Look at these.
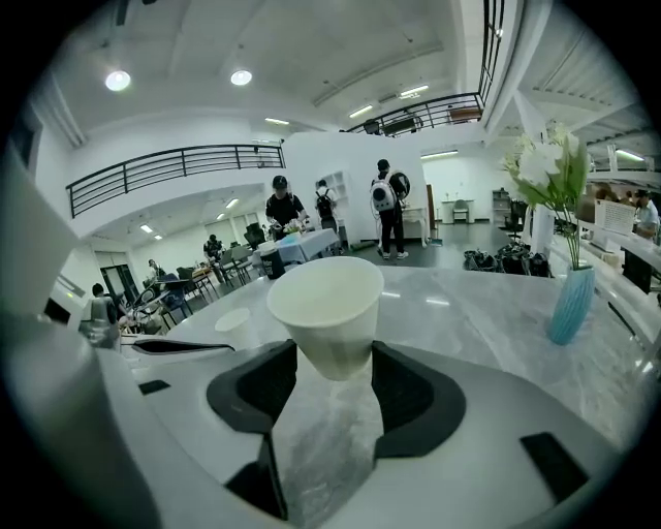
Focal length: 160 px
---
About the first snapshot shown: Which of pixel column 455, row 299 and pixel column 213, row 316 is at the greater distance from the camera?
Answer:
pixel column 213, row 316
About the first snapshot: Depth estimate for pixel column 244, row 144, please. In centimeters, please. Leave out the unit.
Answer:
360.3
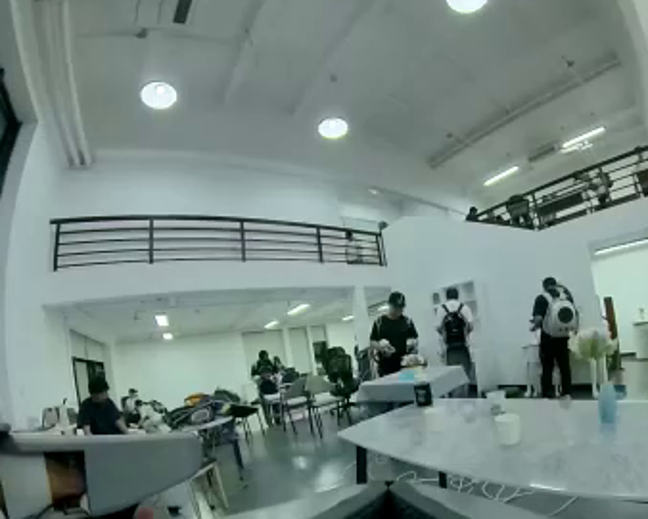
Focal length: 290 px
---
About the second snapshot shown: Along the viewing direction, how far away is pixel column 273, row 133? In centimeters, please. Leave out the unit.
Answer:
633.1
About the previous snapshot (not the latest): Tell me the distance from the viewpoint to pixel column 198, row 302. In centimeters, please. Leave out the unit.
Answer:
270.3
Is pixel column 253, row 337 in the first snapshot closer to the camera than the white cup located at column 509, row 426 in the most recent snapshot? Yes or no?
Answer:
Yes.
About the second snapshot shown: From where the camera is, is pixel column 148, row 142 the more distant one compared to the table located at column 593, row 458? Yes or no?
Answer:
Yes.
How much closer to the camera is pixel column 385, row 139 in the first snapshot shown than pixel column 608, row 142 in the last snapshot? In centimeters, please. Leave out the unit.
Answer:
287.5
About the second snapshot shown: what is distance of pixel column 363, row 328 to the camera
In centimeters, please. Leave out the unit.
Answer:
580.7
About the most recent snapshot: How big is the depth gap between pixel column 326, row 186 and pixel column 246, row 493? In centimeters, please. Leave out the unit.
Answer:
501.4
